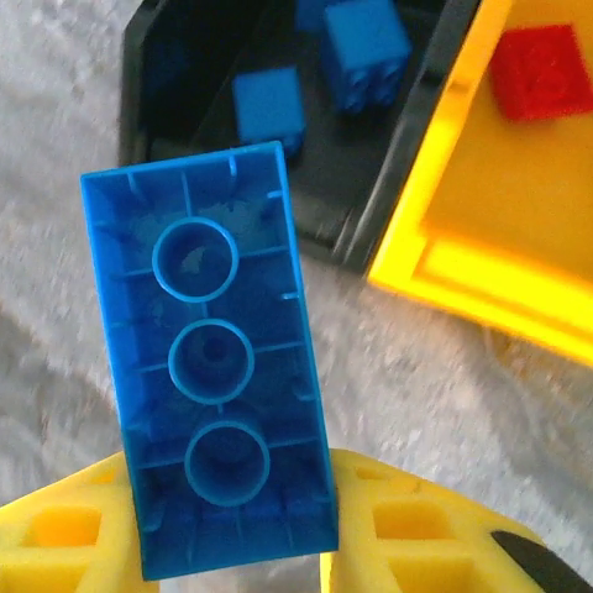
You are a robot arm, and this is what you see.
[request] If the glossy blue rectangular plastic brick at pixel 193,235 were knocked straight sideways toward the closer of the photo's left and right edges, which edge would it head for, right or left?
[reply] left
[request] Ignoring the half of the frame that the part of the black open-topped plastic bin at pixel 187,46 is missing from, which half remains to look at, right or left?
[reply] left
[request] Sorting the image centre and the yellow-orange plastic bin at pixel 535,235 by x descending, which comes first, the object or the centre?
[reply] the object
